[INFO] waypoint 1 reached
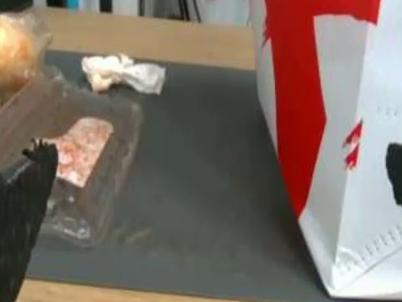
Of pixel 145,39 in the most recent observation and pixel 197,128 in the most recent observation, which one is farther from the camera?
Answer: Pixel 145,39 in the most recent observation.
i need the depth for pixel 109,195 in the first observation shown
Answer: 0.35 m.
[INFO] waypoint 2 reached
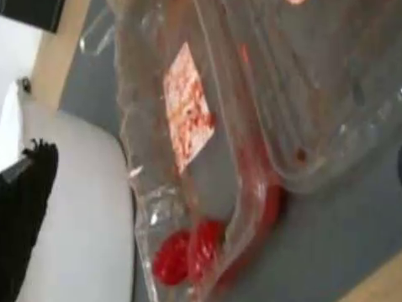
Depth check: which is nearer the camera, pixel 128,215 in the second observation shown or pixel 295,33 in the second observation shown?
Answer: Pixel 295,33 in the second observation shown.
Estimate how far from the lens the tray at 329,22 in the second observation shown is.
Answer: 0.19 m.
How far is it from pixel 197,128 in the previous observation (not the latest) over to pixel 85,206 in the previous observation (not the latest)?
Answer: 0.17 m.
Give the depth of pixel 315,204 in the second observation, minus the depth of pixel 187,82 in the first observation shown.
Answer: -0.39 m.
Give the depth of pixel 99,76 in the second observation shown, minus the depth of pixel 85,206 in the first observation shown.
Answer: 0.13 m.
